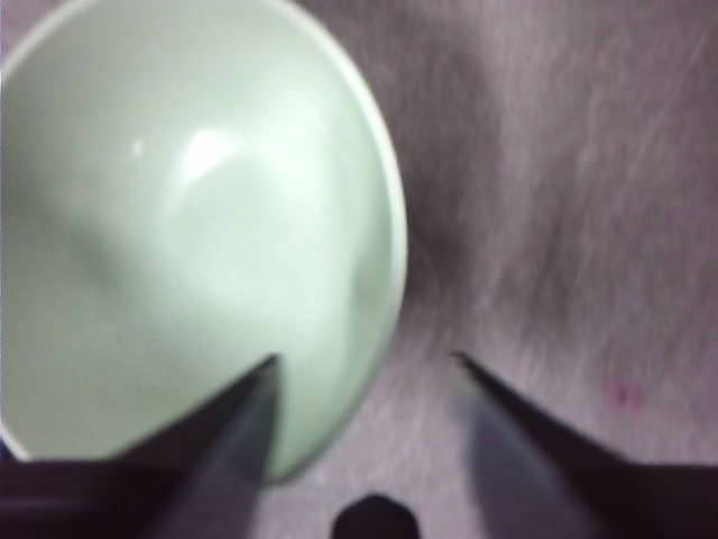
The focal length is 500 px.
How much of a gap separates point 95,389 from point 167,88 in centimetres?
9.4

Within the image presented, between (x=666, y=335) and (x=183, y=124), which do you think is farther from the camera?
(x=183, y=124)

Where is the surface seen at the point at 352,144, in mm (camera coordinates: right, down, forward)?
(-4, -34, 139)

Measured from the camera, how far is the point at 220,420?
93 millimetres

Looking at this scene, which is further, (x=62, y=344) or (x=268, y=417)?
(x=62, y=344)

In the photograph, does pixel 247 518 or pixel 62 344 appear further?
pixel 62 344

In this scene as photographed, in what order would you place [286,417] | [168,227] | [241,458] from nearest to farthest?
[241,458] → [286,417] → [168,227]

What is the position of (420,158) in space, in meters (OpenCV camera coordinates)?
(0.017, -0.035, 0.164)

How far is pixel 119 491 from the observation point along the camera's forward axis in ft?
0.186

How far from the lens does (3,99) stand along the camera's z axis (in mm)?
139

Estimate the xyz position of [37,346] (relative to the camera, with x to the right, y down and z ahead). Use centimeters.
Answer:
(-9.8, 2.3, 15.1)

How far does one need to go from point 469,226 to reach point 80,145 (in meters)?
0.125

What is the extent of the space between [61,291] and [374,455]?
0.115 metres

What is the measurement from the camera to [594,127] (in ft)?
0.489

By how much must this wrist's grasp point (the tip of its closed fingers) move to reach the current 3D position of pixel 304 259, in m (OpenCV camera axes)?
(-0.021, -0.029, 0.032)

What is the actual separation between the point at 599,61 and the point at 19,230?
0.596ft

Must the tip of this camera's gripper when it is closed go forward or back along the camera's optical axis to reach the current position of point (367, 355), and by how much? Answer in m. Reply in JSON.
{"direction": "back", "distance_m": 0.027}

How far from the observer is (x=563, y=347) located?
0.495 ft

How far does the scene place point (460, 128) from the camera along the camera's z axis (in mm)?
160

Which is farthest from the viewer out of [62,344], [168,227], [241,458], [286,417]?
[168,227]

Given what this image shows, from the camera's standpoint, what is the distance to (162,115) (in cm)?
16.4

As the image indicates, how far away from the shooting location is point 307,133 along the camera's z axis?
0.154 metres

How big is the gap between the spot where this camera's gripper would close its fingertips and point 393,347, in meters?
0.033

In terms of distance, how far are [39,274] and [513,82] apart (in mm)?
159

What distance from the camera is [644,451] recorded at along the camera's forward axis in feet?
0.474

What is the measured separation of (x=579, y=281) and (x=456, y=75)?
0.243 ft

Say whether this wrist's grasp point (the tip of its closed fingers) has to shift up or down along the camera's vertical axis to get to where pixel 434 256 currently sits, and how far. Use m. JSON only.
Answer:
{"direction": "up", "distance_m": 0.030}
